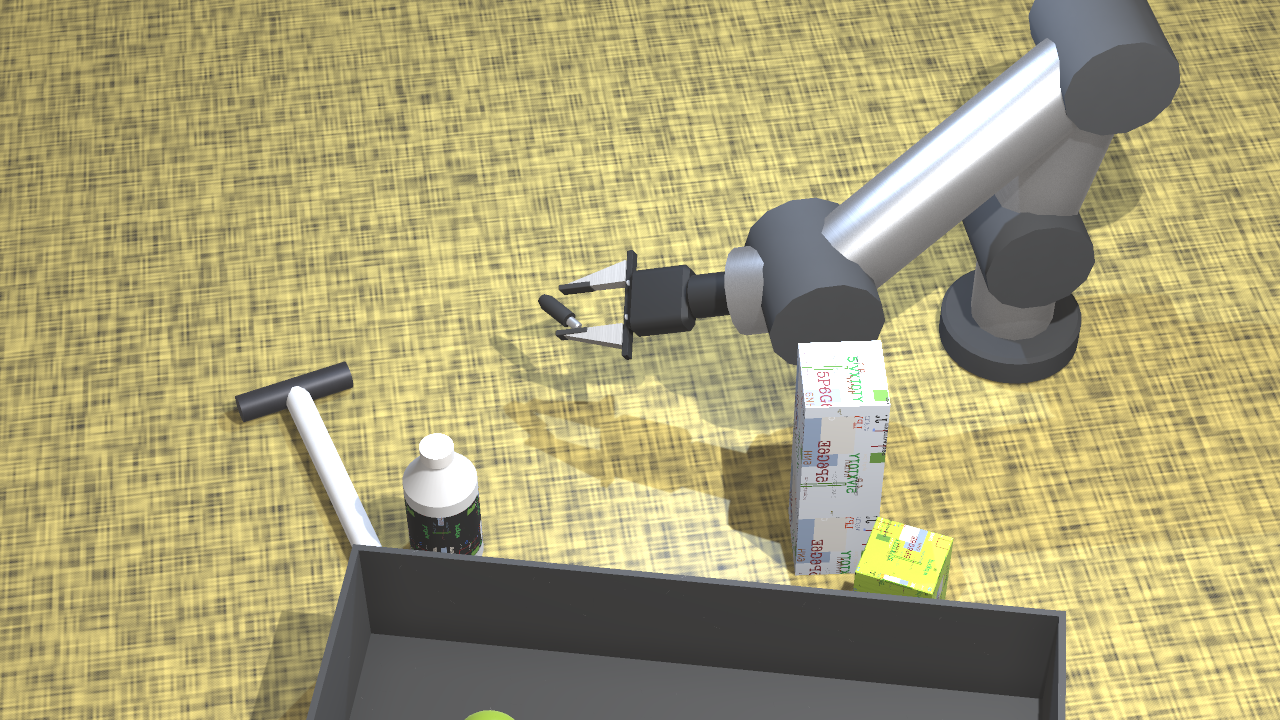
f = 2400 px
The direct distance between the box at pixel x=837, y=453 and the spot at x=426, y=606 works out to 0.38 m.
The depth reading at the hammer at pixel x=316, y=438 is 2.24 m.
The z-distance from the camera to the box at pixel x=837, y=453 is 2.04 m.
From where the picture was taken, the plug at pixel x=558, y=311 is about 2.22 m away.
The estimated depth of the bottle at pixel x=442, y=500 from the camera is 2.09 m.
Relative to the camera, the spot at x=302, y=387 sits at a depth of 2.29 m.
